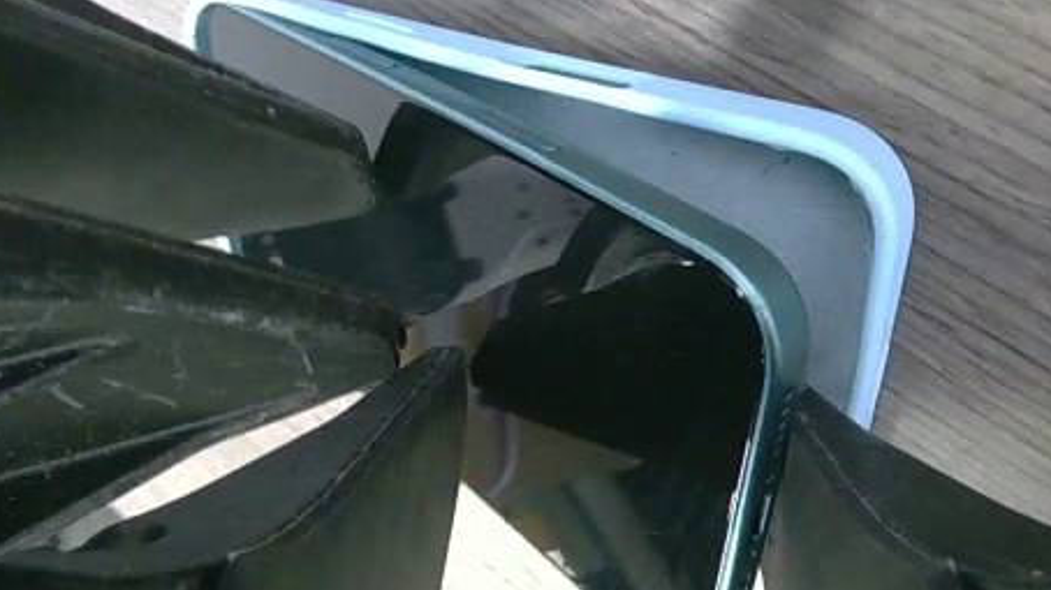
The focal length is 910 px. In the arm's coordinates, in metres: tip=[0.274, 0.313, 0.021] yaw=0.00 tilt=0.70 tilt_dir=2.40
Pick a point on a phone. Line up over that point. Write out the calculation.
Phone: pixel (628, 332)
Going straight down, the gripper lands at: (602, 383)
Gap right in the picture ≈ 0.011 m
Gap up in the picture ≈ 0.017 m
Picture right, in the arm's axes = (cos(yaw), sin(yaw)) = (cos(0.00), sin(0.00)) = (1.000, 0.000)
Picture up, in the arm's axes = (-sin(yaw), cos(yaw)) = (0.000, 1.000)
Move = gap right × picture right + gap up × picture up = 0.011 × (1.000, 0.000) + 0.017 × (0.000, 1.000) = (0.011, 0.017) m
New position = tip + move = (0.274, 0.313) + (0.011, 0.017) = (0.285, 0.330) m
Distance to move = √(0.011² + 0.017²) = 0.02025 m
Lined up to begin with (within 0.02 m)? 0.02025 ≥ 0.02, so no
